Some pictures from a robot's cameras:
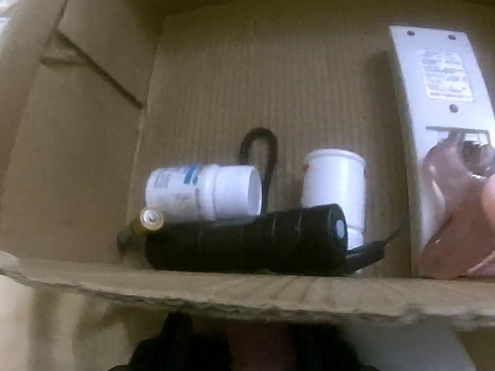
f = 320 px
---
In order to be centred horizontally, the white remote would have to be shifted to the left.
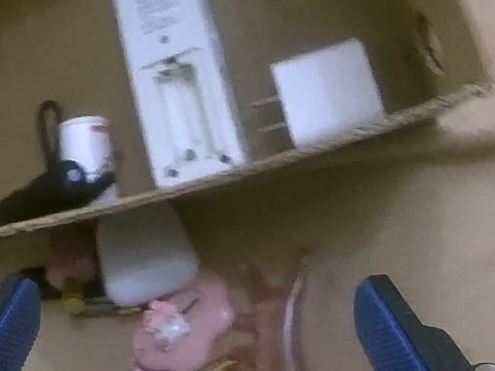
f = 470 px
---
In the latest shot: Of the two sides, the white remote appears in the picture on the left.
